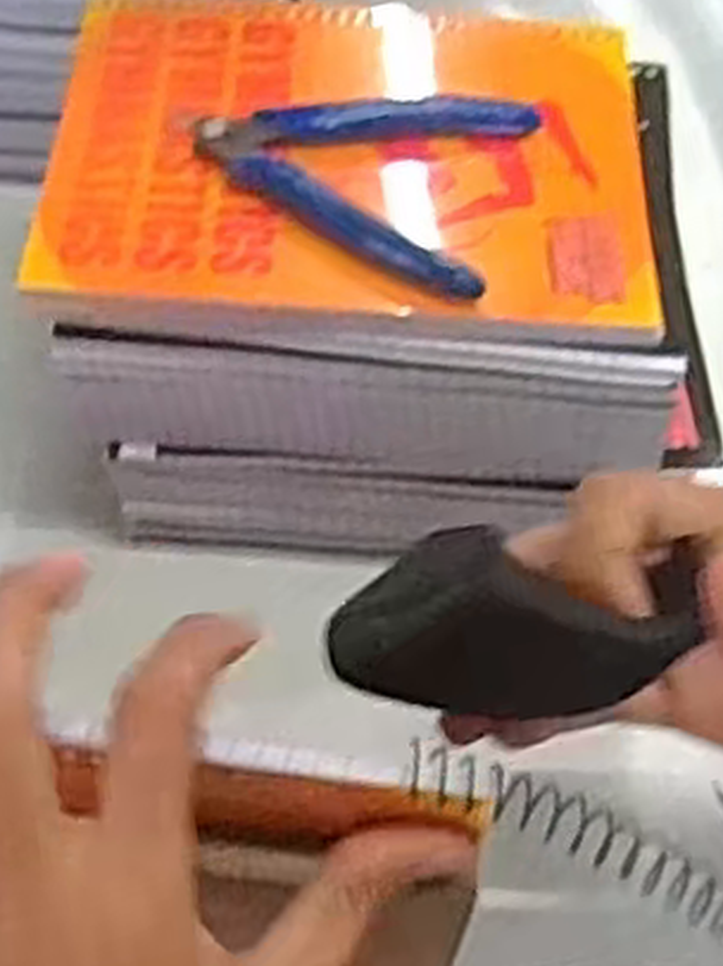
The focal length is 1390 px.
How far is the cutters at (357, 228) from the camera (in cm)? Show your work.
Endpoints: (193, 138), (540, 116)
Actual span ≈ 11.7 cm
Span in pixels = √((540 - 193)² + (138 - 116)²) = 348 px
Depth = focal length · actual span / span in pixels = 1390 · 11.7 / 348 = 46.7 cm
